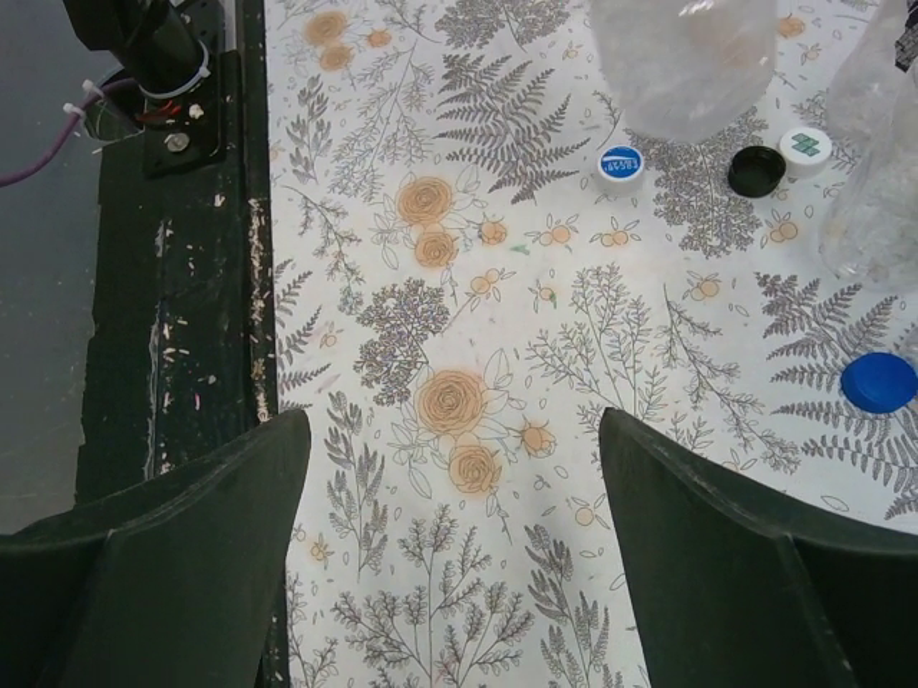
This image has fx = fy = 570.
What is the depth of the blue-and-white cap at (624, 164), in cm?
34.2
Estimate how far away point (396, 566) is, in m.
0.302
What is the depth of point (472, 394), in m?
0.330
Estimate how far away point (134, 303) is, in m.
0.408
